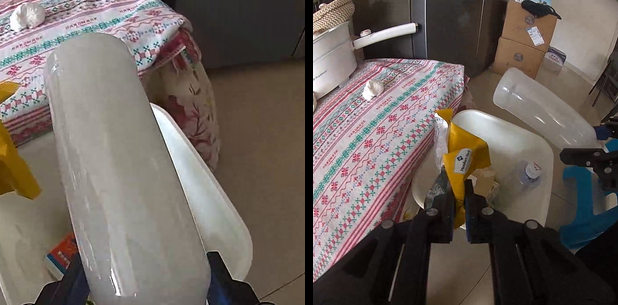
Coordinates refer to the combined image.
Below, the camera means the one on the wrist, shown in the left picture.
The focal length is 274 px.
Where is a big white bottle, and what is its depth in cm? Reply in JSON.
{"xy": [120, 170], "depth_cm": 9.6}
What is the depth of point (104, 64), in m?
0.109
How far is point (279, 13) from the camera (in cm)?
49.4
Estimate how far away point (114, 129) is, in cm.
10.0
